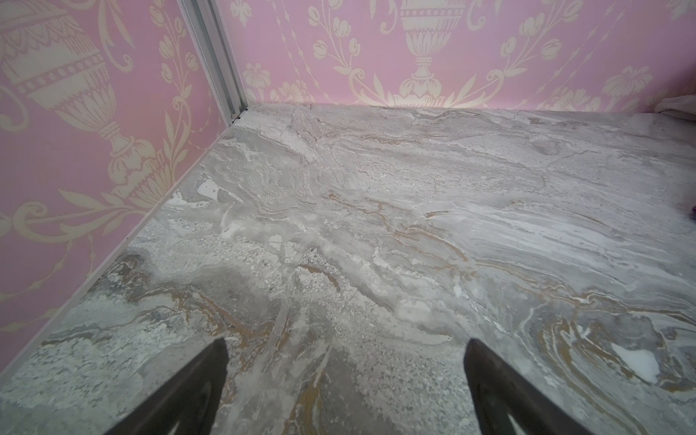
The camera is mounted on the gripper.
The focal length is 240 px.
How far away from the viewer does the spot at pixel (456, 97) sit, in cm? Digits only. 39.0
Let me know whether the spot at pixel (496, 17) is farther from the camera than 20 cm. yep
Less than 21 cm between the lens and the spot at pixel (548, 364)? yep
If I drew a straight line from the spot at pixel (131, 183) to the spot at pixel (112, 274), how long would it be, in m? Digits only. 0.137
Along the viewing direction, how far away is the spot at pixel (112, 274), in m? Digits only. 0.198
